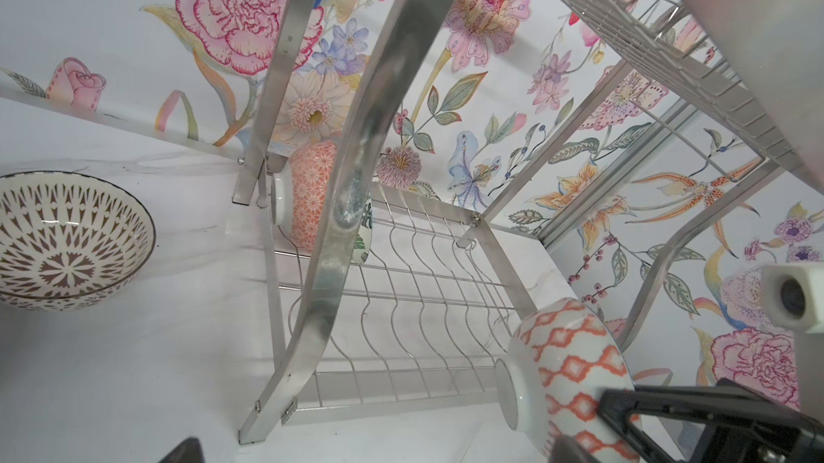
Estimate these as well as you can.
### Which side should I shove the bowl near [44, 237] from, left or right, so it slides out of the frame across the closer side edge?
Right.

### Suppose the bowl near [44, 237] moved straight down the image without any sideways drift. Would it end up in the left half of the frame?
Yes.

